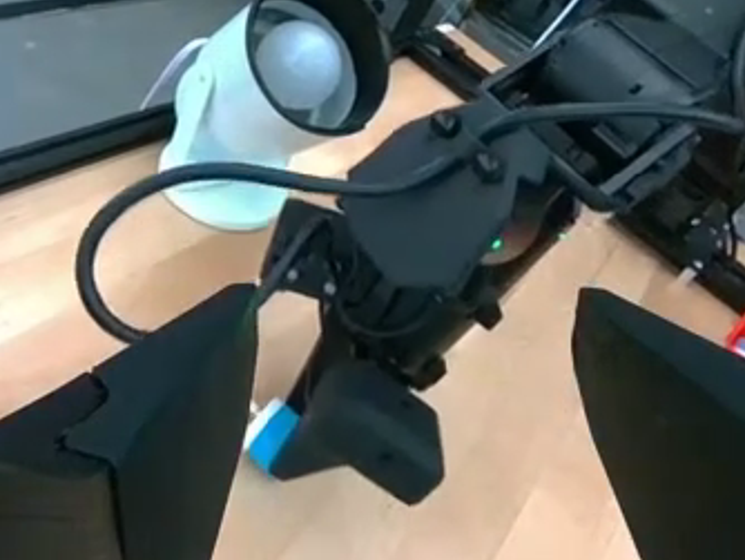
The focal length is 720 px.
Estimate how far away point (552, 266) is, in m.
0.711
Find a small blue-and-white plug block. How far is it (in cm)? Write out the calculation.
Position in the image: (277, 418)
Edges: (252, 458), (284, 402)
Size in pixels = sqrt((284 - 252)^2 + (458 - 402)^2) = 64 px
Real size ≈ 3.6 cm
Distance from the camera = focal length * real size / size in pixels = 720 * 3.6 / 64 = 40.5 cm
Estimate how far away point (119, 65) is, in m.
2.152
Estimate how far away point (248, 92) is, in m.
0.447
